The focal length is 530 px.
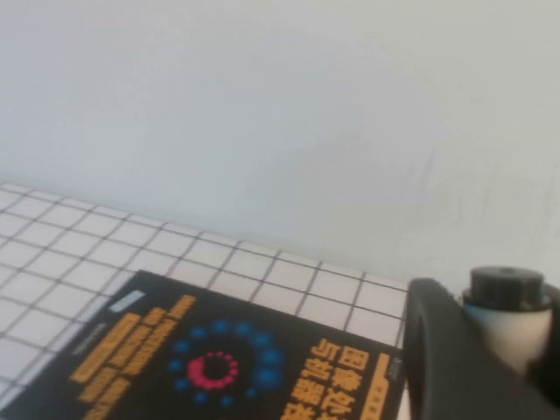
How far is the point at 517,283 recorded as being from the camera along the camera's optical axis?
0.349 ft

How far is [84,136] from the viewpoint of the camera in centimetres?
60.9

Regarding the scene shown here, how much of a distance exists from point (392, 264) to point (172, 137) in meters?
0.267

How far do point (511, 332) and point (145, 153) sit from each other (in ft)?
1.798

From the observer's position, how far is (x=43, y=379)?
41.1 cm

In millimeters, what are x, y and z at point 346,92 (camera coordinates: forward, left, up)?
(464, -64, 109)

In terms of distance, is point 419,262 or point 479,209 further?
point 419,262

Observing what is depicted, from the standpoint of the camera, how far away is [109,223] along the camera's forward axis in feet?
2.073

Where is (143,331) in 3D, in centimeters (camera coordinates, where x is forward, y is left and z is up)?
(45.2, 11.1, -9.8)

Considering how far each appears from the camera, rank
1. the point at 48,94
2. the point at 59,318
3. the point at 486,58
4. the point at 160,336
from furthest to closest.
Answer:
the point at 48,94 > the point at 59,318 > the point at 160,336 > the point at 486,58

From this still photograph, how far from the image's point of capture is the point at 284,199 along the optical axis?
55.3 centimetres

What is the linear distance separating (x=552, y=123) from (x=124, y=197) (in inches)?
18.00

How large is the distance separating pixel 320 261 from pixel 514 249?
0.192 metres

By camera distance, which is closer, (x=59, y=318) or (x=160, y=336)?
(x=160, y=336)

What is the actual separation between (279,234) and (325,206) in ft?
0.224

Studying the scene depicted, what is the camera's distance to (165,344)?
0.439 metres

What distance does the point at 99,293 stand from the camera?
52.8 centimetres

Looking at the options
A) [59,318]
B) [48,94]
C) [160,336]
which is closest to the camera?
[160,336]

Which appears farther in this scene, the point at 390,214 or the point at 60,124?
the point at 60,124

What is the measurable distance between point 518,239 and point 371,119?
0.173m

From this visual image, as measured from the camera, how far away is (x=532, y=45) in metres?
0.390

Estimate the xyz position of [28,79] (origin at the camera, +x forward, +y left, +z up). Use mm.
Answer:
(591, 271, 152)

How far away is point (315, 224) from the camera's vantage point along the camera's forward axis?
0.556 metres
